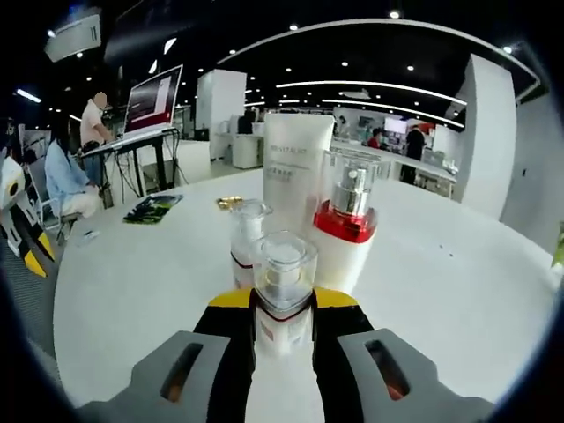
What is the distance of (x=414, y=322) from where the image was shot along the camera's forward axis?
5.96 inches

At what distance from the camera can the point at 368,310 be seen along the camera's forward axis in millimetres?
179

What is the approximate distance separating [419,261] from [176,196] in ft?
1.919

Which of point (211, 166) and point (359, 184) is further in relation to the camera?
point (211, 166)

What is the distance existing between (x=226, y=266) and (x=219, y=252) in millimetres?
35

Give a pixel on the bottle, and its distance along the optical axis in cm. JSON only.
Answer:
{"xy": [284, 291], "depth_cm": 9.0}

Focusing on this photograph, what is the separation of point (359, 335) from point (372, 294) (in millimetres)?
175

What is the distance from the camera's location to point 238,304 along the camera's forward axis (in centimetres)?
8.7

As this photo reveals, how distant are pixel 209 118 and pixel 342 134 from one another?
3.882 metres

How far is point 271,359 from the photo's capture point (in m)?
0.127

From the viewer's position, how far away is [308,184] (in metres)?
0.127

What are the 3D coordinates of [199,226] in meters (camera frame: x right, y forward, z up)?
(-0.159, 0.327, -0.035)

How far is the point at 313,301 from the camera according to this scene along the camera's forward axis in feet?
0.315

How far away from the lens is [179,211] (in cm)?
38.0

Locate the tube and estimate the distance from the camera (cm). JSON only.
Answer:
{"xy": [295, 167], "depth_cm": 12.9}

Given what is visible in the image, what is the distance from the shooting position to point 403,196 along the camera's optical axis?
0.591m

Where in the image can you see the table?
[458,291]

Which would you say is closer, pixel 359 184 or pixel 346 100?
pixel 359 184

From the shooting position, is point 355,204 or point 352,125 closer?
point 355,204

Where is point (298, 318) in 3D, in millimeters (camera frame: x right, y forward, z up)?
(9, 97, -65)
